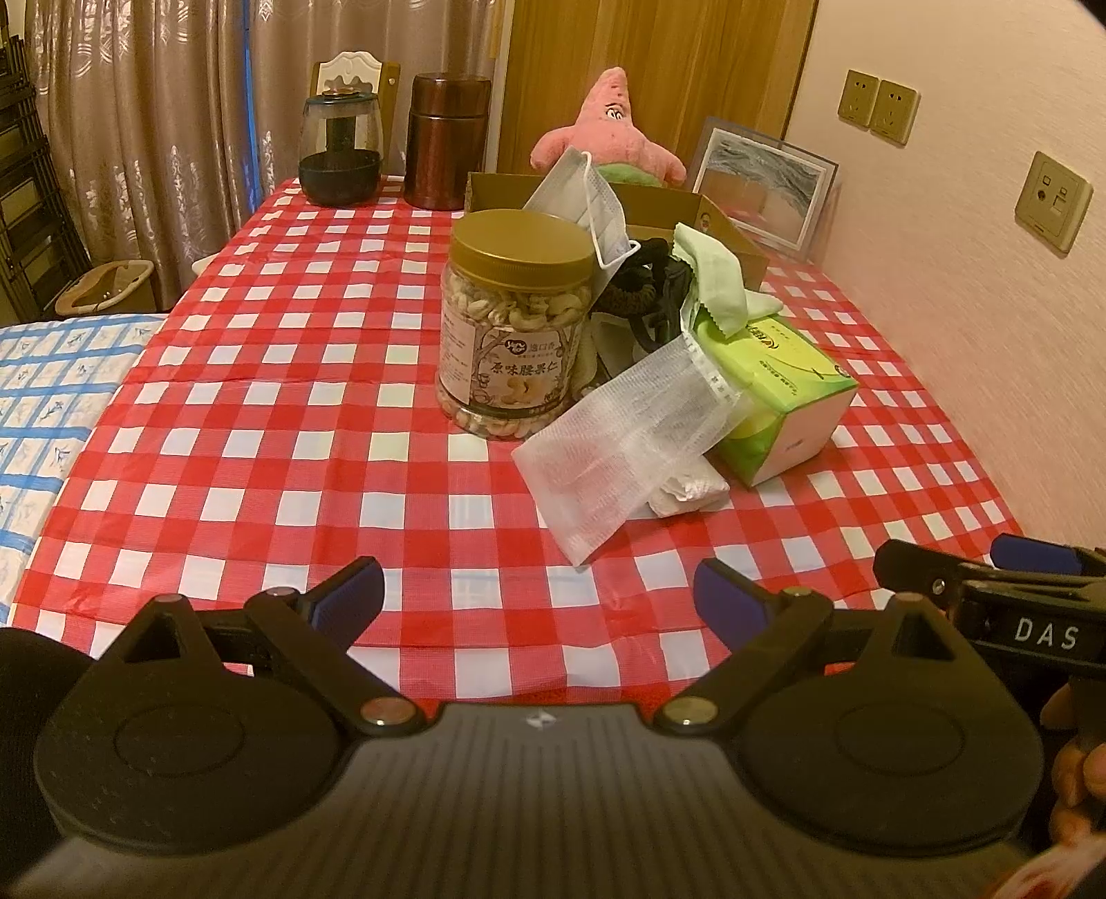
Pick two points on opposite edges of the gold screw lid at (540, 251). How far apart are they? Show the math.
Actual size ≈ 8.7 cm
Endpoints: (450, 245), (594, 255)
Apparent size = √((594 − 450)² + (255 − 245)²) = 144 px
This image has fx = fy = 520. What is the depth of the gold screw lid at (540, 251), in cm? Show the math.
Distance from the camera = focal length × actual size / apparent size = 520 × 8.7 / 144 = 31.4 cm
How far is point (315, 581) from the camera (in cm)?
26.2
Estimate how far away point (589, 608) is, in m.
0.27
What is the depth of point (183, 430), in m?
0.32
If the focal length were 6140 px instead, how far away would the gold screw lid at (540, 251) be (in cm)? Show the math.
Distance from the camera = focal length × actual size / apparent size = 6140 × 8.7 / 144 = 371.0 cm
